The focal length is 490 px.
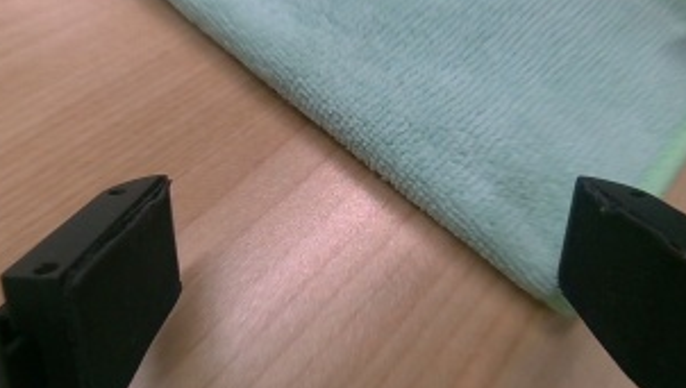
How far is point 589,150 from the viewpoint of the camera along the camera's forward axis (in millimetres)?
128

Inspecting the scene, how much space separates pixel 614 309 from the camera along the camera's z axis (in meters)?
0.082

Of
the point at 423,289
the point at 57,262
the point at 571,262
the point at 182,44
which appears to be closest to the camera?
the point at 57,262

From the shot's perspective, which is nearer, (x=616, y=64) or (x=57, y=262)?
(x=57, y=262)

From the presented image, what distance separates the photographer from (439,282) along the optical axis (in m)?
0.116

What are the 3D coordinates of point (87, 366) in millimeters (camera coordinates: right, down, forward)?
(-35, 24, 66)

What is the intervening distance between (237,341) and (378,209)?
46mm

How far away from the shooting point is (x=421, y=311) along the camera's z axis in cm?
11.3

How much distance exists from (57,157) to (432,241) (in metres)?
0.096

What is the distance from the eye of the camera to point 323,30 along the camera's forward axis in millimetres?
141

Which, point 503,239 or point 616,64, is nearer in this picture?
point 503,239

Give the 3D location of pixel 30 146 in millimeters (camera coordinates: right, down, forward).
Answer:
(-79, -12, 124)

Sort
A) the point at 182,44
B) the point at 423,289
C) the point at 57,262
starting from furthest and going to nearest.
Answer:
the point at 182,44 → the point at 423,289 → the point at 57,262

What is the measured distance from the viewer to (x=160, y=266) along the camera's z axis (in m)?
0.087

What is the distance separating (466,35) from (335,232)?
0.241 ft

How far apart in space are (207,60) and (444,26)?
70 mm

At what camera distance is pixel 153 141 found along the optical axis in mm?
128

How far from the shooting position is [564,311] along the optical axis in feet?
0.370

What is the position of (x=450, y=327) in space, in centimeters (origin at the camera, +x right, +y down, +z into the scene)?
(2.5, 3.1, 11.1)

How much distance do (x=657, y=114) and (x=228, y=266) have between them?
127mm

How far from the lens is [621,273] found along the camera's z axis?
0.264 feet

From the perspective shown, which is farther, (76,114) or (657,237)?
(76,114)
